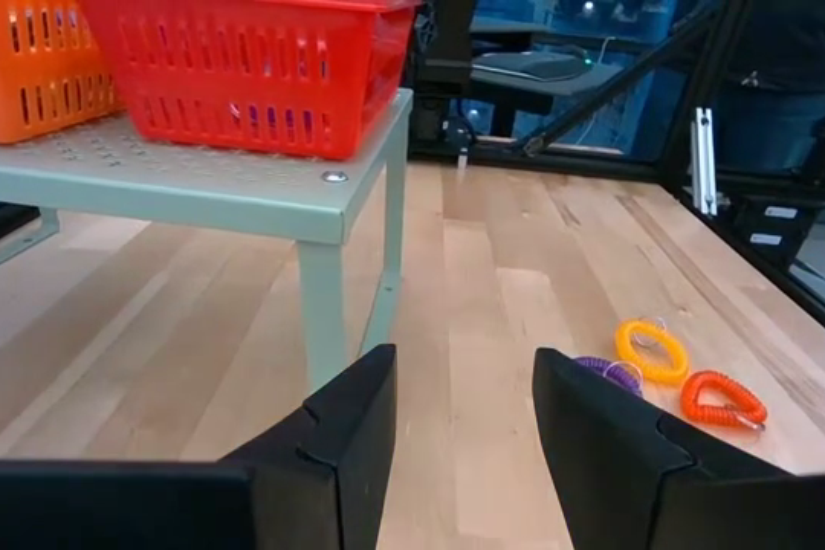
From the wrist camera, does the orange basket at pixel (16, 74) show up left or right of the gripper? With respect to the fingers, the orange basket at pixel (16, 74) is located on the left.
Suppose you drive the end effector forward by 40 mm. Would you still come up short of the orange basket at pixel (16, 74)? yes
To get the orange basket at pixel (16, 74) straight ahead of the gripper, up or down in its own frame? In the gripper's own frame, the vertical direction toward the orange basket at pixel (16, 74) is up.
